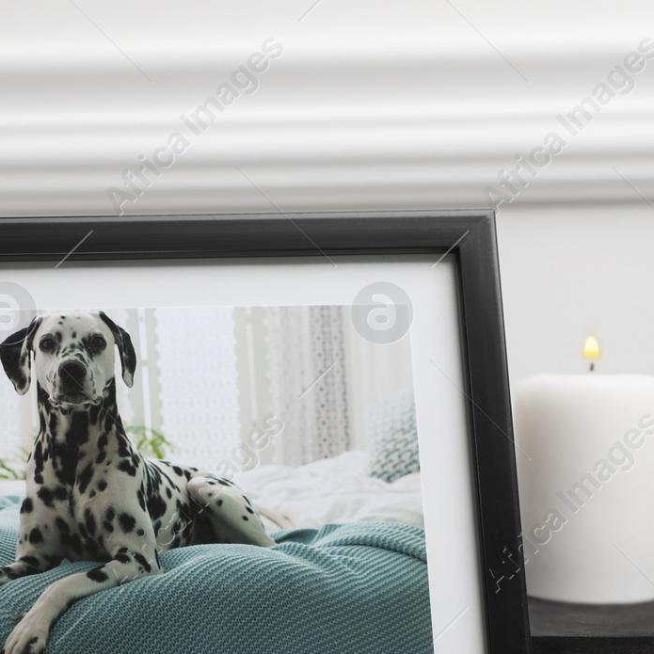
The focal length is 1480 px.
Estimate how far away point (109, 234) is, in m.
0.463
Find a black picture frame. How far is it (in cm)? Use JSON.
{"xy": [191, 241], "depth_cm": 46.5}
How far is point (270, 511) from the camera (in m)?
0.462
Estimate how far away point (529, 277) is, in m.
0.637
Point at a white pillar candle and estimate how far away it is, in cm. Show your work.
Pixel: (596, 485)
Endpoints: (590, 341), (601, 602)
Span in the image = sqrt((601 - 590)**2 + (602 - 341)**2) = 261 px
True span ~ 9.1 cm
Distance from the camera = focal length * true span / span in the image = 1480 * 9.1 / 261 = 51.6 cm
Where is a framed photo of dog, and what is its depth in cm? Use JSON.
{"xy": [162, 484], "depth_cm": 45.8}
